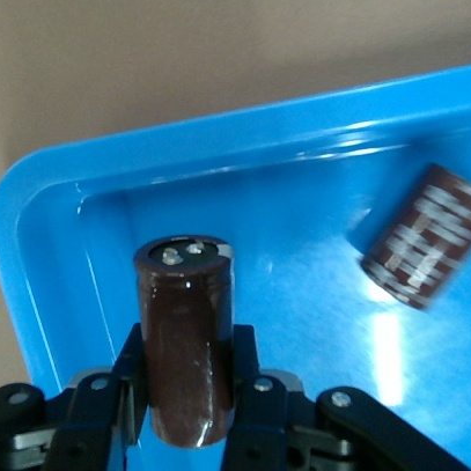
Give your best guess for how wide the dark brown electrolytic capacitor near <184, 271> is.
0.024 meters.
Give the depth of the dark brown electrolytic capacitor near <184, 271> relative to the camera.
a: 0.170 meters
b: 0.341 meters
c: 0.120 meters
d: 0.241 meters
c
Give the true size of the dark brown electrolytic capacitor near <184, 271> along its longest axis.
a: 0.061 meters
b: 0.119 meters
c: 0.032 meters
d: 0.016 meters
a
